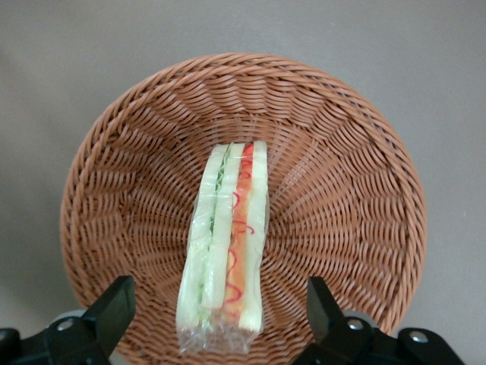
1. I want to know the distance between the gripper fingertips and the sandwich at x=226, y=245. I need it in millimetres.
29
